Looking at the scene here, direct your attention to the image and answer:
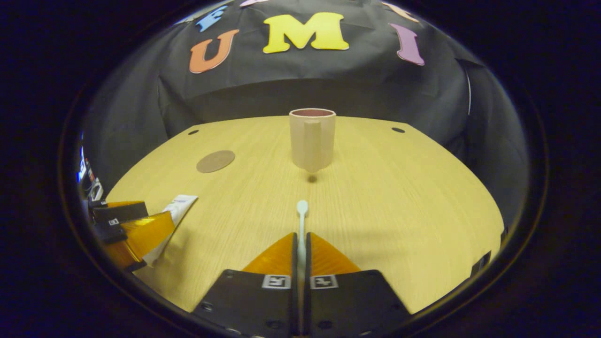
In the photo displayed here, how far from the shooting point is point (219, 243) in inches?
5.60

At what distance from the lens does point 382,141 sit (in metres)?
0.369

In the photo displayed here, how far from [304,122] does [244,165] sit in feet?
0.535

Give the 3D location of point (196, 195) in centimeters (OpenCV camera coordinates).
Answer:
(-18.2, 4.3, 21.0)

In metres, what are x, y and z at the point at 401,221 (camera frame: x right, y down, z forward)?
(0.134, 0.074, 0.161)

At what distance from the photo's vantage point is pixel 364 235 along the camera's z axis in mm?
152

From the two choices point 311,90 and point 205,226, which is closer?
point 205,226

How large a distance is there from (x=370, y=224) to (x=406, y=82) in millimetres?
662

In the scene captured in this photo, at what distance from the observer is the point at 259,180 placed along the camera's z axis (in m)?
0.242

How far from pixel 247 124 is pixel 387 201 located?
1.788ft

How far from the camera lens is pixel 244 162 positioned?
29.3 centimetres

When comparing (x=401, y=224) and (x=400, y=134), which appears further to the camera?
(x=400, y=134)

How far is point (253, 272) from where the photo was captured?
0.230 feet

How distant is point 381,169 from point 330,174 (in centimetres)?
10.6

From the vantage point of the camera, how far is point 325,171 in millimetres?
262

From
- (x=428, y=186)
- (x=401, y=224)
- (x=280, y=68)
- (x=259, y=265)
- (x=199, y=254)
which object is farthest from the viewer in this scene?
(x=280, y=68)

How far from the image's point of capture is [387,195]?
0.204 metres

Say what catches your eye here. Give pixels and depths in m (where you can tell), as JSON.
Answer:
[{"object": "toothbrush", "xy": [302, 221], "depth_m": 0.165}, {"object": "cup", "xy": [312, 141], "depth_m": 0.193}, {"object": "coaster", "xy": [215, 161], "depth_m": 0.298}, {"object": "toothpaste", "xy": [176, 209]}]
